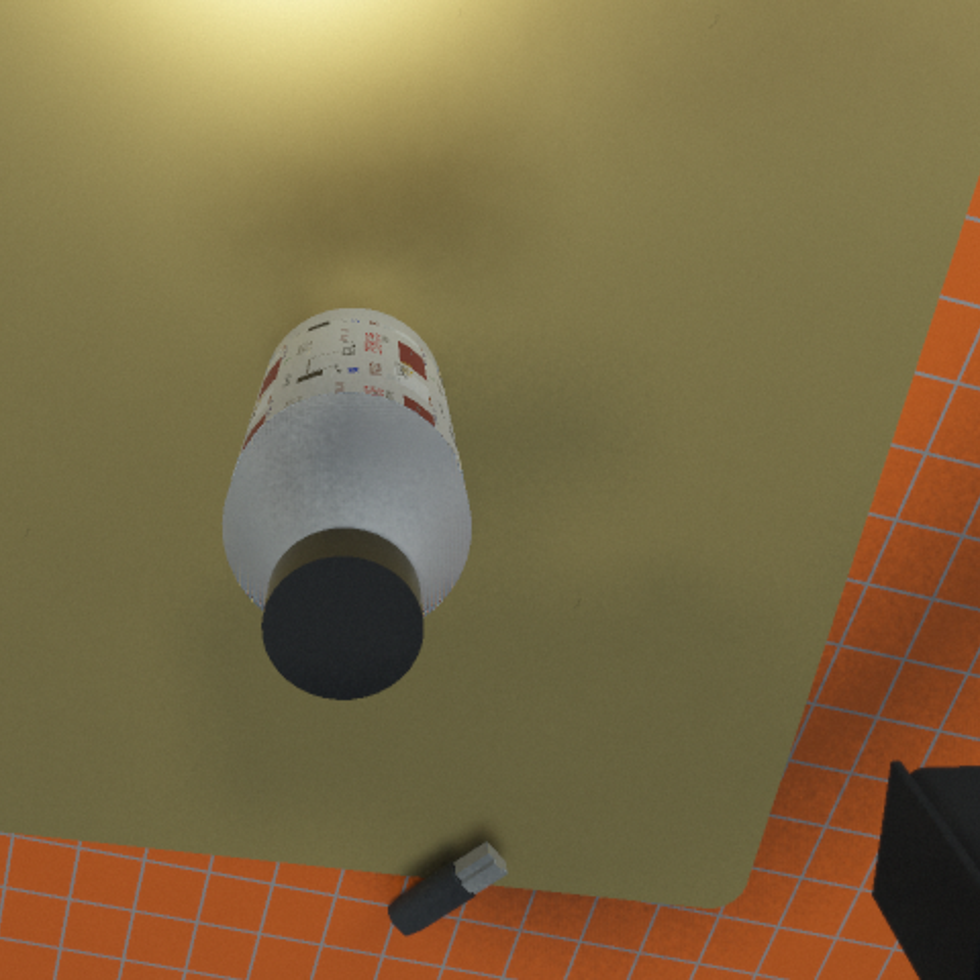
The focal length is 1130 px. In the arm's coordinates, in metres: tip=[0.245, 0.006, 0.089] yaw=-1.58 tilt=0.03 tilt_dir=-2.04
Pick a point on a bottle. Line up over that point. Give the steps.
Bottle: pixel (348, 503)
Where the gripper would land: (395, 455)
Error right in the image ≈ -0.010 m
Error up in the image ≈ -0.004 m
Image right, in the arm's axes = (cos(yaw), sin(yaw)) = (cos(-1.58), sin(-1.58)) = (-0.009, -1.000)
Image up, in the arm's axes = (-sin(yaw), cos(yaw)) = (1.000, -0.009)
Move = error right × image right + error up × image up = -0.010 × (-0.009, -1.000) + (-0.004) × (1.000, -0.009) = (-0.004, 0.010) m
Goal = tip + move = (0.245, 0.006) + (-0.004, 0.010) = (0.241, 0.016) m
Length of the move = √((-0.004)² + 0.010²) = 0.011 m
Lined up already (within 0.02 m)? 0.011 < 0.02, so yes
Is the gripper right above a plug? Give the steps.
Plug: pixel (446, 889)
Where the gripper would land: (395, 455)
Error right in the image ≈ 0.013 m
Error up in the image ≈ -0.202 m
Image right, in the arm's axes = (cos(yaw), sin(yaw)) = (cos(-1.58), sin(-1.58)) = (-0.009, -1.000)
Image up, in the arm's axes = (-sin(yaw), cos(yaw)) = (1.000, -0.009)
Move = error right × image right + error up × image up = 0.013 × (-0.009, -1.000) + (-0.202) × (1.000, -0.009) = (-0.202, -0.011) m
Goal = tip + move = (0.245, 0.006) + (-0.202, -0.011) = (0.043, -0.005) m
Length of the move = √((-0.202)² + (-0.011)²) = 0.202 m
Lined up (within 0.02 m)? 0.202 ≥ 0.02, so no
